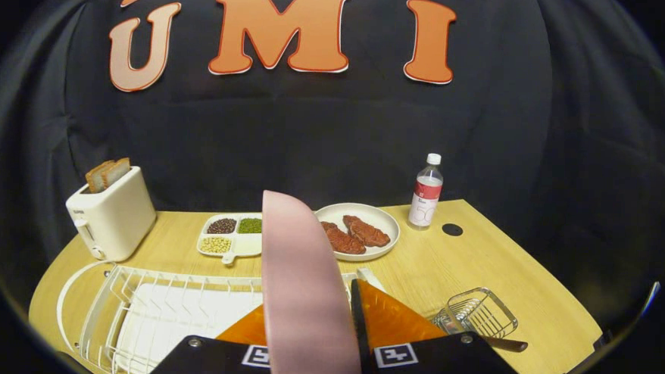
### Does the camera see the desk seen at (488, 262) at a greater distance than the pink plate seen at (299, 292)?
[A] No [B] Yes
B

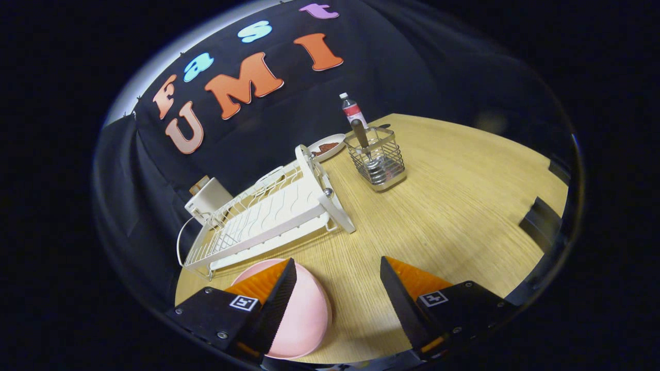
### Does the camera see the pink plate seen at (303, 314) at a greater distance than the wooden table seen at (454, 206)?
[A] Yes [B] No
B

